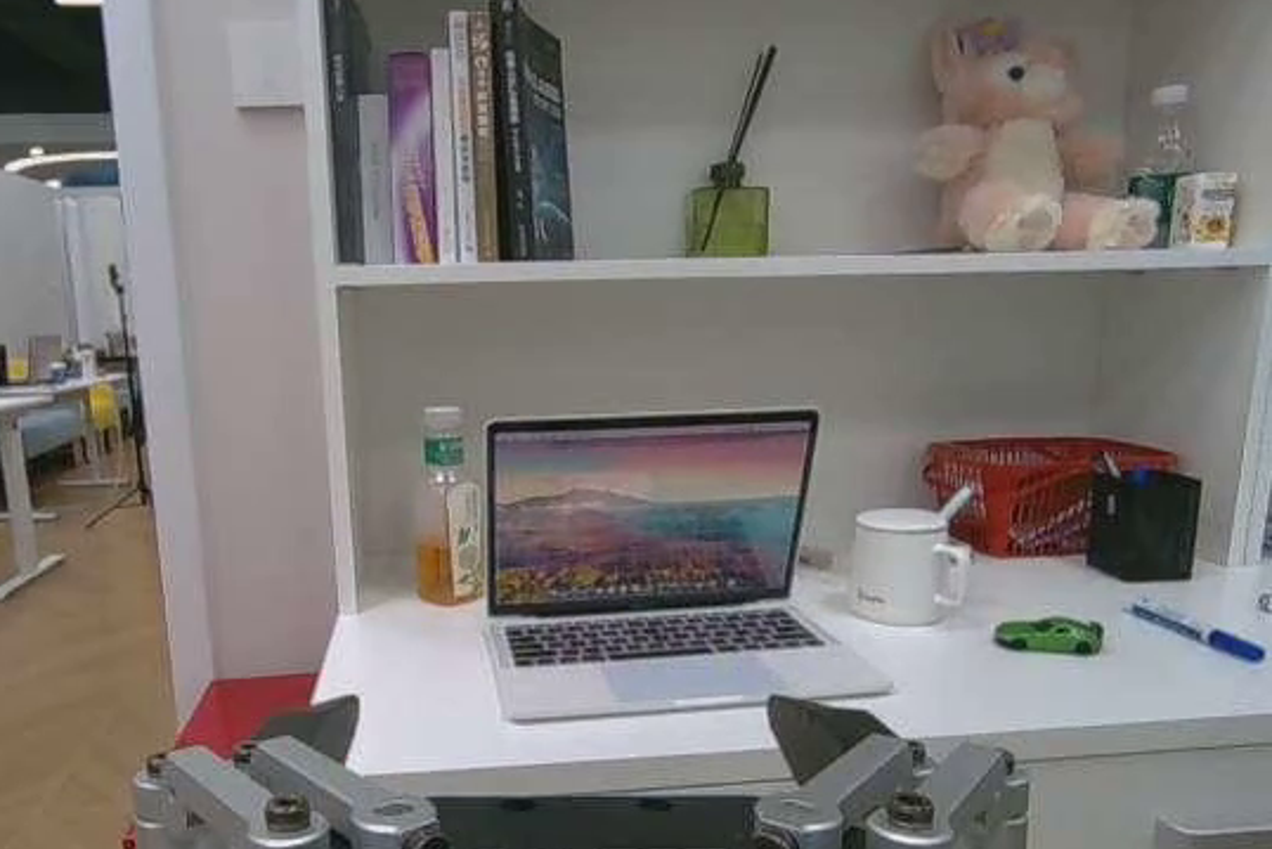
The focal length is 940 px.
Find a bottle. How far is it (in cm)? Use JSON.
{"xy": [450, 512], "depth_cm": 93.6}
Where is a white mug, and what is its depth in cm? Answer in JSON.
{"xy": [906, 566], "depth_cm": 85.5}
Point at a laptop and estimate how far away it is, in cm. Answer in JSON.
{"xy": [644, 535], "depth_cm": 86.0}
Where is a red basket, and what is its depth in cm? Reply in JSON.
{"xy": [1027, 512], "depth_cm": 105.9}
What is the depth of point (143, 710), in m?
2.54
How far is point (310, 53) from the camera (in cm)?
83.0
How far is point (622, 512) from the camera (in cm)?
84.7
